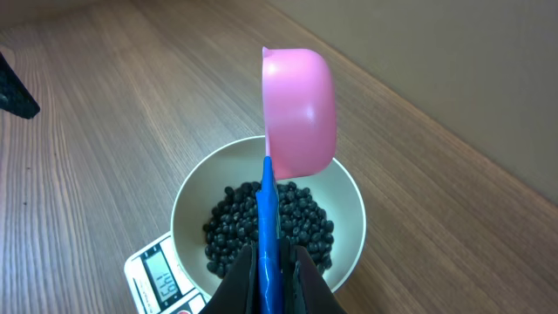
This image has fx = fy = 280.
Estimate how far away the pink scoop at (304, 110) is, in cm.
12.4
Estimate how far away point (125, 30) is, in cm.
62.8
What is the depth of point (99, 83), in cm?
51.7
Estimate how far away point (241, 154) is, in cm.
30.2
